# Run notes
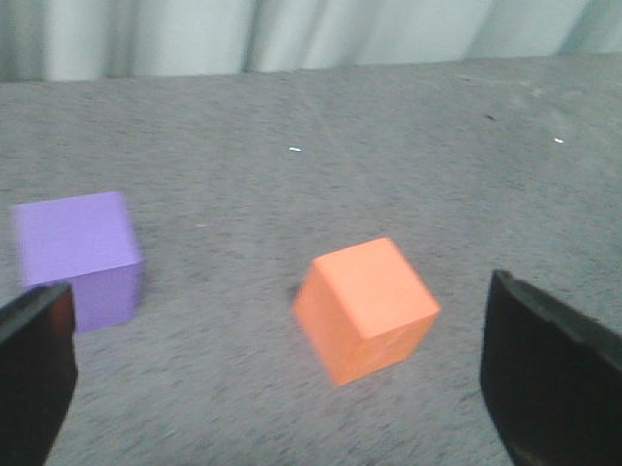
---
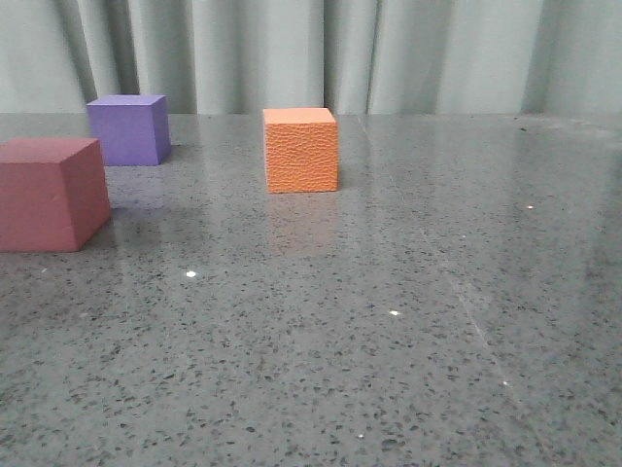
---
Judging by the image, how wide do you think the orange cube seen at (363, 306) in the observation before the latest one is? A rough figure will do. Somewhere near 85 millimeters.
